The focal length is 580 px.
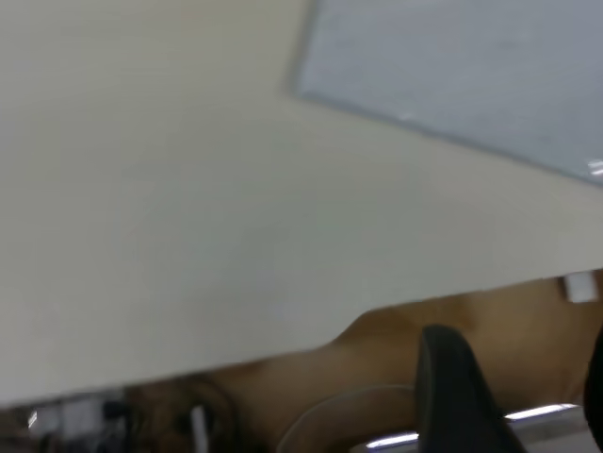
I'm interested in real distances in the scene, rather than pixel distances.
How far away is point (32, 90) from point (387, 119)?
0.316 metres

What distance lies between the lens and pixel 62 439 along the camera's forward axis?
1.290 meters

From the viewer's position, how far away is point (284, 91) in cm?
53.2

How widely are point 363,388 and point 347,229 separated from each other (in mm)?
982

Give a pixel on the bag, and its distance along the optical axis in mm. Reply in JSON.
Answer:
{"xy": [470, 75], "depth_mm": 550}

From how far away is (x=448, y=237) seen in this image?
520 mm

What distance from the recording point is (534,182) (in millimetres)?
538

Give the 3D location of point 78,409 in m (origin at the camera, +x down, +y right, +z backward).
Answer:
(0.393, -0.513, -1.304)

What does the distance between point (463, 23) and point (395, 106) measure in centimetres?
11.0

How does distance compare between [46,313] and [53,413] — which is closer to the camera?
[46,313]

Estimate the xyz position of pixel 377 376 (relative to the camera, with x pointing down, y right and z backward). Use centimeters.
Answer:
(35.0, 17.0, -141.8)

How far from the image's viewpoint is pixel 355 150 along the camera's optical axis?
52.8 centimetres

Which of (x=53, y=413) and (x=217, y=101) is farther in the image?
(x=53, y=413)

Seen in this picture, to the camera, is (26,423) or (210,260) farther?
(26,423)

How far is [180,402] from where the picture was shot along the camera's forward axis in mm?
1349

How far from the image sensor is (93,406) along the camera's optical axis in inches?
51.62

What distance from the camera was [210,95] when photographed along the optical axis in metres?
0.525
